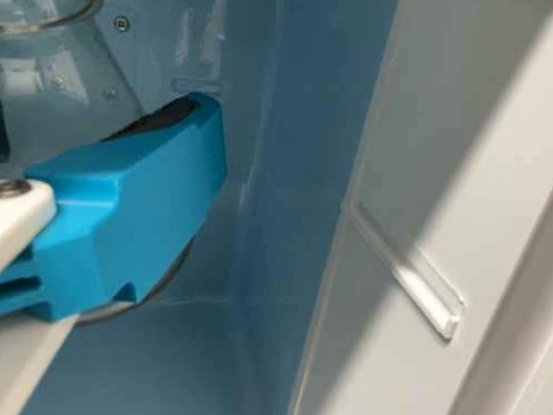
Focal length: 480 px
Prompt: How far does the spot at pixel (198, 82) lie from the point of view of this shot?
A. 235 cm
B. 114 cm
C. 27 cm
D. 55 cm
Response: C

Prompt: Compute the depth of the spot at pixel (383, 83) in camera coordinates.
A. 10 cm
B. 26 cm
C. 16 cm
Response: C

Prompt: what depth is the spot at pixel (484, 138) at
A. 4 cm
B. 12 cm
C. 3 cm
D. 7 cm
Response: B

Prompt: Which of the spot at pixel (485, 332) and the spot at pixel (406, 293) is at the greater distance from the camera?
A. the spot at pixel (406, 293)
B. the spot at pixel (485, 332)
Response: A

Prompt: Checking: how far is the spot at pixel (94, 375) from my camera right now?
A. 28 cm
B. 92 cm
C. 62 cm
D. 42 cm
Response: A

